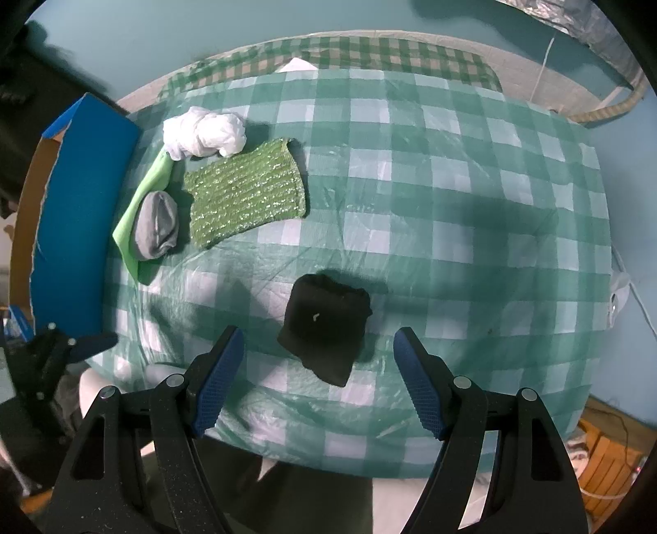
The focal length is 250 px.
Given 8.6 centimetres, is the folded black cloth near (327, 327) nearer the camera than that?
Nope.
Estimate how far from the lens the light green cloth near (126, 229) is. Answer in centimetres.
17.2 centimetres.
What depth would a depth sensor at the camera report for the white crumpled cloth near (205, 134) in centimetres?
17.3 centimetres.
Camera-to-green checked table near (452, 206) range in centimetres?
17.2 centimetres.
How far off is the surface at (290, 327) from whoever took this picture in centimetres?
15.0 centimetres.
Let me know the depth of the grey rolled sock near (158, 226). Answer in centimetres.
18.2 centimetres.
